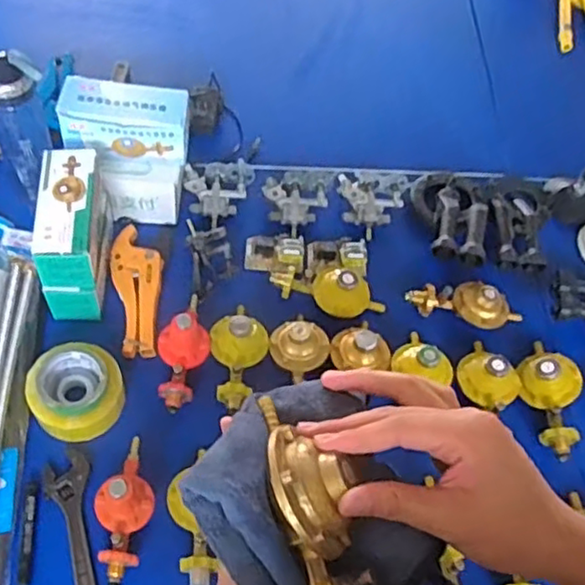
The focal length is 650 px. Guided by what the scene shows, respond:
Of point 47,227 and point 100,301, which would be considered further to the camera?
point 100,301

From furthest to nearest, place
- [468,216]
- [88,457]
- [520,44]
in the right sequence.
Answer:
1. [520,44]
2. [468,216]
3. [88,457]

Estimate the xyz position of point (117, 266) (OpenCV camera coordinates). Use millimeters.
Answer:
(-269, -41, 995)

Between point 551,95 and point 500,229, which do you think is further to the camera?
point 551,95

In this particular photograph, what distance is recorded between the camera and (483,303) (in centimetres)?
101.3

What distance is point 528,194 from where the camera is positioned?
117.4cm

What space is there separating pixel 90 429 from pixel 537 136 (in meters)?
0.991

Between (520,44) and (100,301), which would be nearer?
(100,301)

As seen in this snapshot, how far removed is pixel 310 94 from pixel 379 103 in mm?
136

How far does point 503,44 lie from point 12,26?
99.2cm

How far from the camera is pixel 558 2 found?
150.3cm

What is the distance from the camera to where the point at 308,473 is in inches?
14.41

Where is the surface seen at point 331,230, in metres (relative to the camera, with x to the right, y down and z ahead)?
(0.063, -0.102, 1.132)

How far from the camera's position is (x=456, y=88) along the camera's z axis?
54.45 inches

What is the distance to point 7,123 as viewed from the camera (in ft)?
3.072

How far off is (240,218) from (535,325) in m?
0.483

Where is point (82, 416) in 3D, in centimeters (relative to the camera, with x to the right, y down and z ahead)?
(-27.8, 16.3, 83.2)

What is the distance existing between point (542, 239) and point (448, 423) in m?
0.795

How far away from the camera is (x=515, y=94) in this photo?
139.2 centimetres

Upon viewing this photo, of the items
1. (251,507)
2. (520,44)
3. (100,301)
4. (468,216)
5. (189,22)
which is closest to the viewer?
(251,507)

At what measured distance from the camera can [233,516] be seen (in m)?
0.359

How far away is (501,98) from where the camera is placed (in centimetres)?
138.2

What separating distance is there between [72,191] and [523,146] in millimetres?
853
